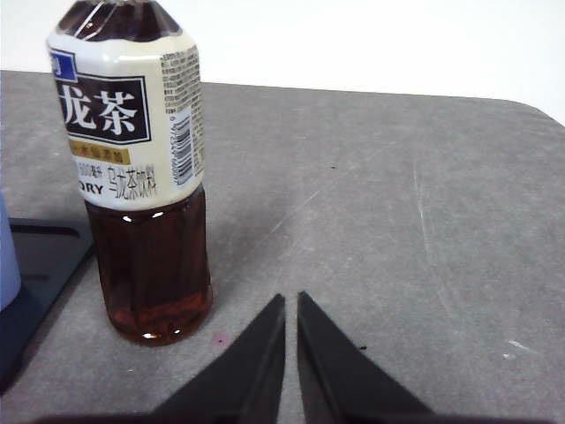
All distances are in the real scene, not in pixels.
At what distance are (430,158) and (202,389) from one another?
46.1 centimetres

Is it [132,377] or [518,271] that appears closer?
[132,377]

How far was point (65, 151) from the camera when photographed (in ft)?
1.405

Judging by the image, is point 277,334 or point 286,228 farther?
point 286,228

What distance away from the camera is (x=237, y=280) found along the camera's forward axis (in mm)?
289

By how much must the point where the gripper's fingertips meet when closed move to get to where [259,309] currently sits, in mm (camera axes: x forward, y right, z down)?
(145, -21, 37)

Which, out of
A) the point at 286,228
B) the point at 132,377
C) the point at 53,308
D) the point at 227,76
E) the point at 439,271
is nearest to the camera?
the point at 132,377

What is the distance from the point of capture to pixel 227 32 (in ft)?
2.062

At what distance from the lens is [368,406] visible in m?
0.068

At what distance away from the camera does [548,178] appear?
459 mm

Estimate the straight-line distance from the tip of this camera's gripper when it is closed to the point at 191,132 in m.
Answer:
0.100

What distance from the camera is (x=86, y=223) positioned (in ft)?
1.062

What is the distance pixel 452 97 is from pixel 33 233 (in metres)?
0.650

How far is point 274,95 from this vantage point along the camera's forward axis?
0.631m

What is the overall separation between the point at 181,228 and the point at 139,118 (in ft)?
0.206

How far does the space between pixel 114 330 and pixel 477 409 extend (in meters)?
0.216

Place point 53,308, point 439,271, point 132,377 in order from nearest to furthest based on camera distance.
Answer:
1. point 132,377
2. point 53,308
3. point 439,271

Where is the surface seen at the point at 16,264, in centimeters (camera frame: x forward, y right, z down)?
(25.5, -17.5, 3.5)

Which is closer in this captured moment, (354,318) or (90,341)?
(90,341)

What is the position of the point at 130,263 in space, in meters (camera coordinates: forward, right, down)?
(0.204, -0.081, 0.027)

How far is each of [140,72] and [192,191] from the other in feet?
0.211

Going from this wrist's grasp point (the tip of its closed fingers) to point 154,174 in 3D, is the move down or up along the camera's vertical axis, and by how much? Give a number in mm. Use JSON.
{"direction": "up", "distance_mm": 46}

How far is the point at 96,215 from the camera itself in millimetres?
191

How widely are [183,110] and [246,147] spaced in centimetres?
30.0

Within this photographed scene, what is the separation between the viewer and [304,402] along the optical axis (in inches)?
4.25

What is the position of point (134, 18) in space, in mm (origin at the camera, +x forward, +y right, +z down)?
(154, -60, -74)

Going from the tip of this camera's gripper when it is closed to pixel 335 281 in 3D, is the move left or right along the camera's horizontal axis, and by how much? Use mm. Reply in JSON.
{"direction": "right", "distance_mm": 33}
